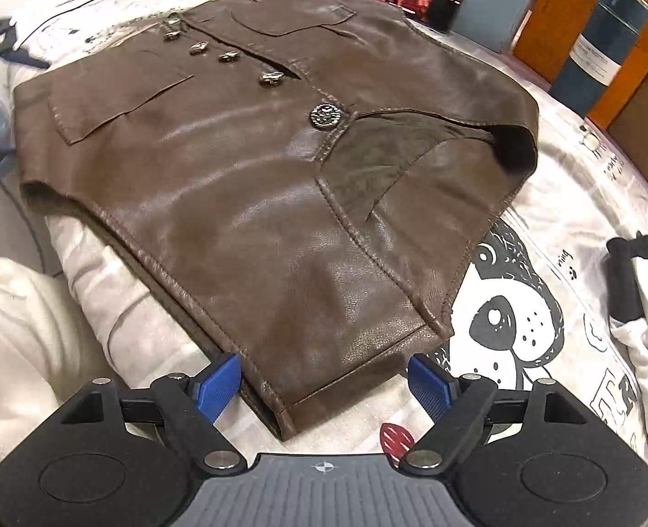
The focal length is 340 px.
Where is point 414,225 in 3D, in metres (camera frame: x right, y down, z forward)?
(0.057, -0.025, 0.214)

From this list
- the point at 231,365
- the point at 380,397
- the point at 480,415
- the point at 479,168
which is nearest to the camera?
the point at 480,415

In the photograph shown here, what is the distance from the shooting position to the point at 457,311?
0.198 m

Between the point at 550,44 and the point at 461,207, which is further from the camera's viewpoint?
the point at 550,44

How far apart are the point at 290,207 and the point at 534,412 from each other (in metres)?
0.174

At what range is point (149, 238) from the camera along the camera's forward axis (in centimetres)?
18.7

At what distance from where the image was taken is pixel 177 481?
4.7 cm

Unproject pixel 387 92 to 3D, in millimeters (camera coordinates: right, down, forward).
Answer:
(56, -154, 278)

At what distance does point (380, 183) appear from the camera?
22.4 cm

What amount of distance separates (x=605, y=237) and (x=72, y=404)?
381mm

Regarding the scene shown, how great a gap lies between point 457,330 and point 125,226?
0.215 meters

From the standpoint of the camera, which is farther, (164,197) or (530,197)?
(530,197)

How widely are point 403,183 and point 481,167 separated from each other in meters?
0.075

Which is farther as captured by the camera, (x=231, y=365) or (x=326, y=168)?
(x=326, y=168)

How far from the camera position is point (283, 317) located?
0.175 meters

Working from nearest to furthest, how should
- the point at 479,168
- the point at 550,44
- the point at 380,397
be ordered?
the point at 380,397 < the point at 479,168 < the point at 550,44

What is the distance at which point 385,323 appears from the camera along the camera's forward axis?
0.591 feet

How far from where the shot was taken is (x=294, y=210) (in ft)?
0.679

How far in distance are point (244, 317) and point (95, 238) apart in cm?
11.6

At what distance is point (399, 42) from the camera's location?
12.80 inches

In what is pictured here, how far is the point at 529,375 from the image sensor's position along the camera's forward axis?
183mm

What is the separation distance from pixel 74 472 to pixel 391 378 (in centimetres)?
15.6

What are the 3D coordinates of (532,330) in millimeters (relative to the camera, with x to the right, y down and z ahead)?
(140, 44, 197)
